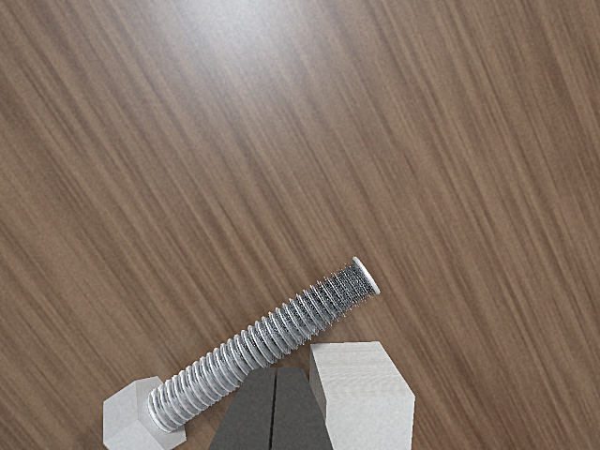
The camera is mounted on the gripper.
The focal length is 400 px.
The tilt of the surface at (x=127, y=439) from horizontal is 0 deg.
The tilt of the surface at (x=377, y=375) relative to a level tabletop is 90 deg.
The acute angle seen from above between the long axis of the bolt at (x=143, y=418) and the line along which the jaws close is 31 deg.
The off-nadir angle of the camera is 12 deg.
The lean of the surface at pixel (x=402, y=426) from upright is 90 deg.
